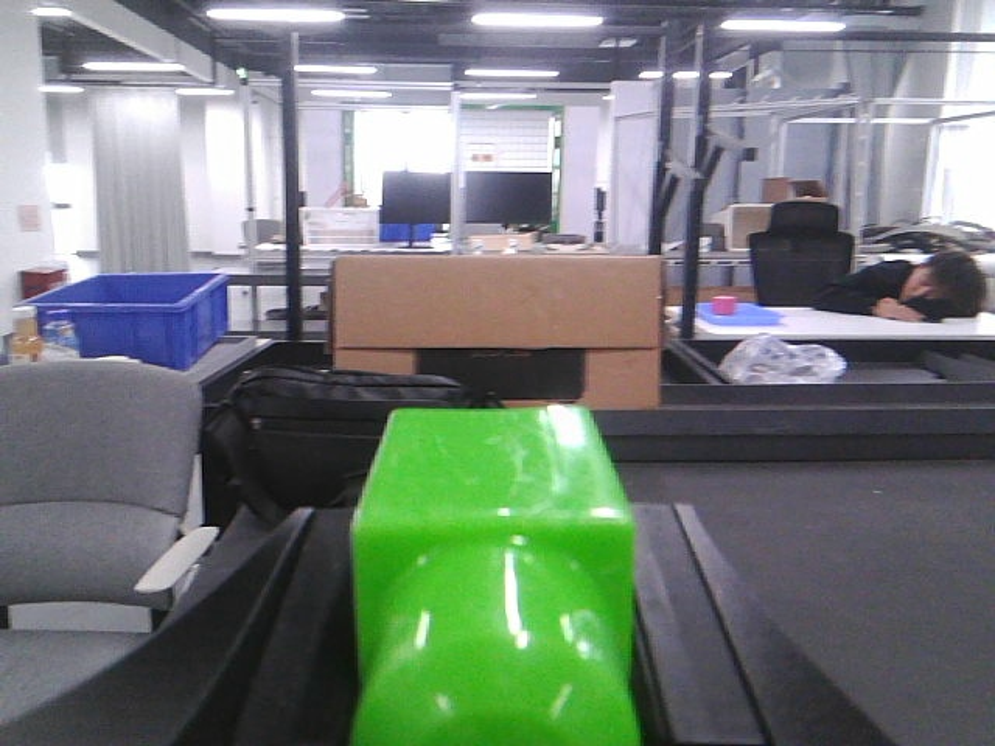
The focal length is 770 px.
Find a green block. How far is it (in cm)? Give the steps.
Position in the image: (495, 527)
Edges: (355, 575), (633, 575)
Size in the image = 633 - 355 = 278 px
Real size: about 3.0 cm
Depth = focal length * real size / size in the image = 770 * 3.0 / 278 = 8.3 cm
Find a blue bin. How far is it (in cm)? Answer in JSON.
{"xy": [164, 317], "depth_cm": 153.2}
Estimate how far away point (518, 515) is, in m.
0.082
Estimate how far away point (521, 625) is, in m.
0.073
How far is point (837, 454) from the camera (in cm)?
105.6
